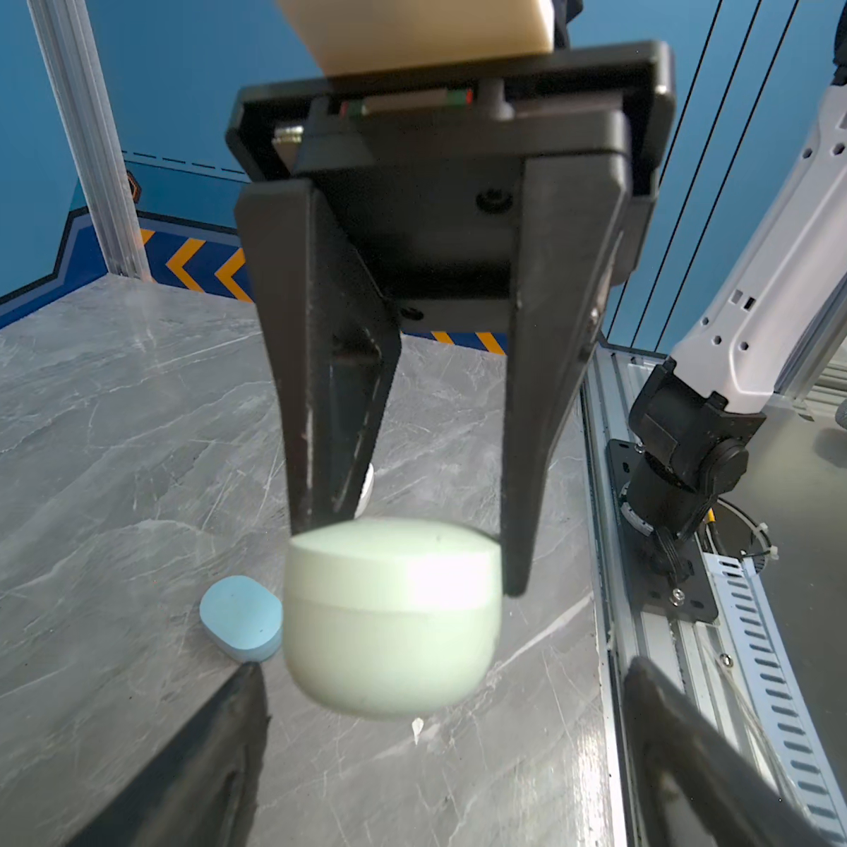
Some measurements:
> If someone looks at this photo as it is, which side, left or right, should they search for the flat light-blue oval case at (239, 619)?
Left.
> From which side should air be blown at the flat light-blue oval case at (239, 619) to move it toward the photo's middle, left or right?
Left.
